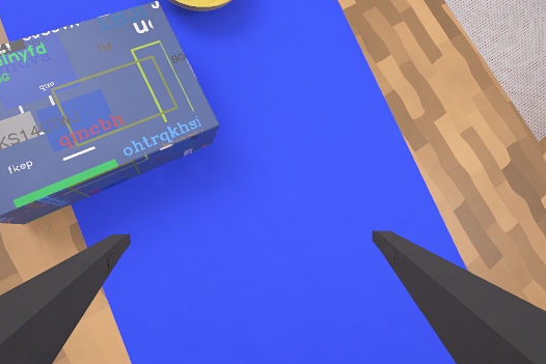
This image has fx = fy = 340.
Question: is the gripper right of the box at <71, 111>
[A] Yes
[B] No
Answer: A

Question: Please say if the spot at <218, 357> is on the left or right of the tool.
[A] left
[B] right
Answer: A

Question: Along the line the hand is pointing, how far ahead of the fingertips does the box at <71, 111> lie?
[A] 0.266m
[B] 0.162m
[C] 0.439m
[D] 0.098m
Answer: D

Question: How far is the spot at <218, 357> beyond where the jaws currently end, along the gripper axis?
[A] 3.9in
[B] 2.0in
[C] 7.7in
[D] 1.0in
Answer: A

